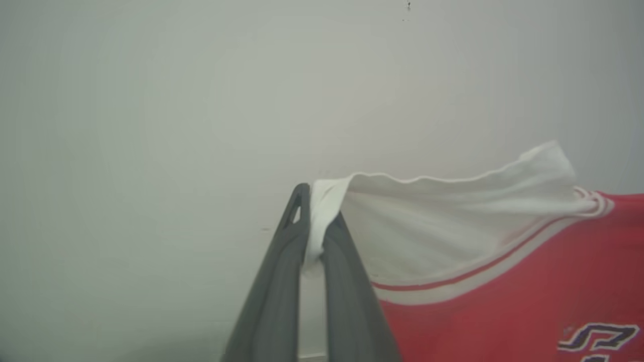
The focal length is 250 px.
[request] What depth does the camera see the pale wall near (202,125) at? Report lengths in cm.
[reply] approximately 37.5 centimeters
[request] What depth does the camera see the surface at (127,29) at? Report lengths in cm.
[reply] approximately 33.2 centimeters
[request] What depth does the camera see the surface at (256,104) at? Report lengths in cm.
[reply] approximately 37.4 centimeters
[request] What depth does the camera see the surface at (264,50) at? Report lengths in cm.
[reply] approximately 35.7 centimeters
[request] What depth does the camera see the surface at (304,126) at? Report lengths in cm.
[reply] approximately 39.2 centimeters
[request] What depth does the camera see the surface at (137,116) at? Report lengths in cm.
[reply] approximately 36.3 centimeters
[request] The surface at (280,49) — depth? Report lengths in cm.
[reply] approximately 35.9 centimeters
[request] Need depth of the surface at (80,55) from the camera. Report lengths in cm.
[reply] approximately 33.5 centimeters
